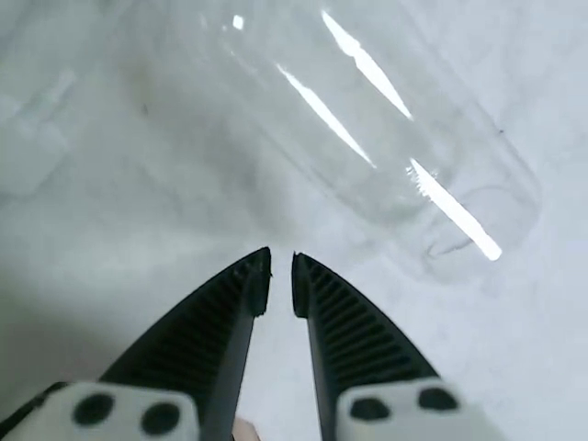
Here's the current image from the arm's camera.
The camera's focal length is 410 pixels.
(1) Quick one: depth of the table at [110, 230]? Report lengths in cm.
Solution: 14 cm
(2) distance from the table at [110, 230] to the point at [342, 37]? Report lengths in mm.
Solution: 99 mm
